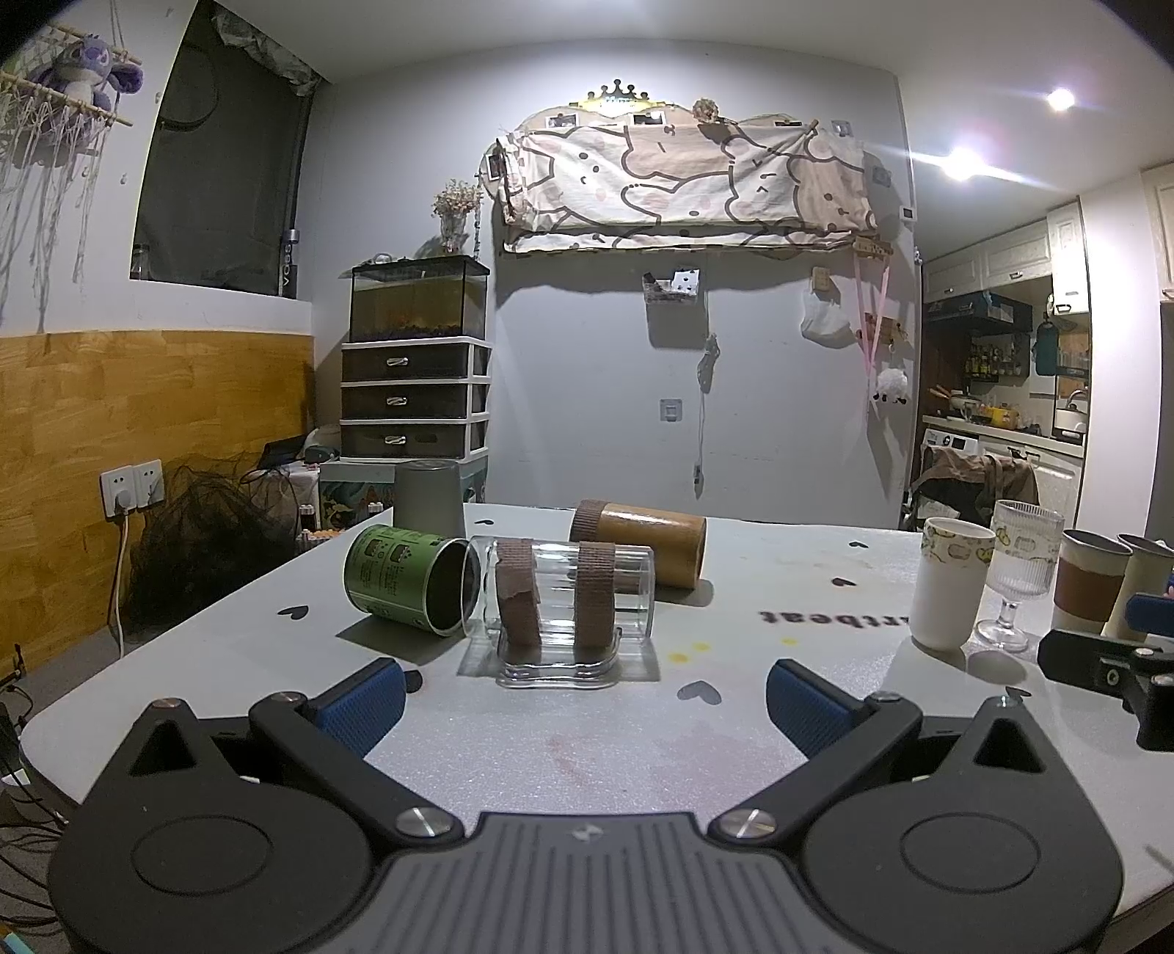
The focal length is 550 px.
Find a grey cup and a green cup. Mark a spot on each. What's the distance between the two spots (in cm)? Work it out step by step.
Grey cup: at (430, 497), depth ≈ 47.0 cm
Green cup: at (408, 577), depth ≈ 37.6 cm
Difference in the image plane ≈ 6.4 cm
Depth difference = 47.0 - 37.6 = 9.4 cm
Straight-line distance = √(difference in the image plane² + depth difference²) = √(6.4² + 9.4²) = 11.4 cm
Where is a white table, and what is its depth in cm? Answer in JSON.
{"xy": [624, 749], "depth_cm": 28.3}
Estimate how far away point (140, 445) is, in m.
0.807
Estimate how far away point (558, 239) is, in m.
1.214
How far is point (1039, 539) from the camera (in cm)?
34.0
